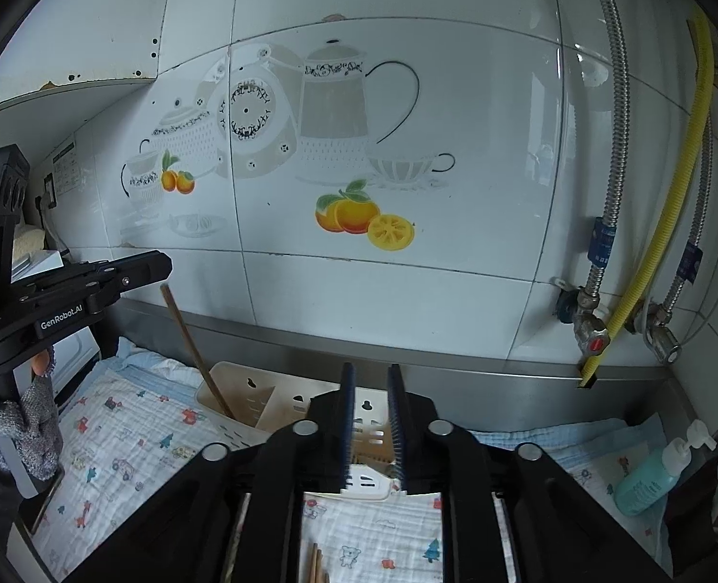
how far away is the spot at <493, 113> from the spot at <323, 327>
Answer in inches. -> about 11.9 inches
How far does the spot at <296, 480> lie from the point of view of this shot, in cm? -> about 6.1 centimetres
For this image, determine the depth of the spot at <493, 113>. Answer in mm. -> about 203 millimetres
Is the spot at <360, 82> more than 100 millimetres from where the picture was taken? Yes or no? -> yes
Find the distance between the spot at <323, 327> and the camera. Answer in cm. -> about 36.0 centimetres
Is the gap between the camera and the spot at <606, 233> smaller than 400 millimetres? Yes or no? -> yes
